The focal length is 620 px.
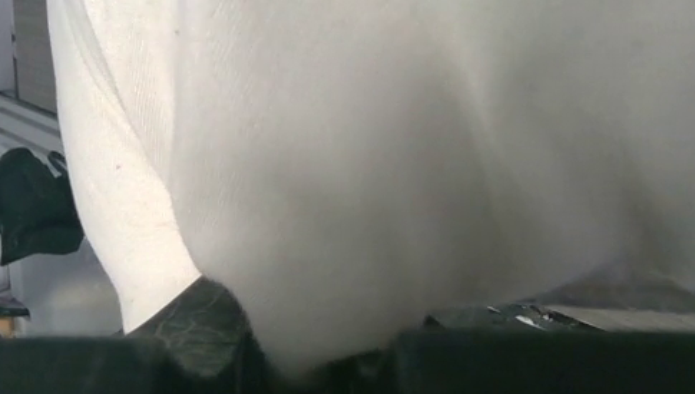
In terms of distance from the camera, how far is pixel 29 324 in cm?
86.0

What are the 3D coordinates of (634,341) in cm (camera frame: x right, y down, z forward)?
(1.6, 0.8, 3.5)

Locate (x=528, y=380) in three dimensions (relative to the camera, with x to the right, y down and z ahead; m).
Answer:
(0.010, 0.010, 0.034)

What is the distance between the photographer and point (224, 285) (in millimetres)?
96

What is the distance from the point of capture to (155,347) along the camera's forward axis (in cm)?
4.1

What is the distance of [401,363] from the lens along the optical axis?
0.140ft

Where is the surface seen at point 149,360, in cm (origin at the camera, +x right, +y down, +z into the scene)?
(-1.3, 1.1, 4.0)

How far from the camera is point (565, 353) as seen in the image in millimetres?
35

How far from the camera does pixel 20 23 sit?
0.694 m

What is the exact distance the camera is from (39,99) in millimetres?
711

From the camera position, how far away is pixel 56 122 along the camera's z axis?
684mm

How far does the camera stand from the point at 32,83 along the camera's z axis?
71.1cm
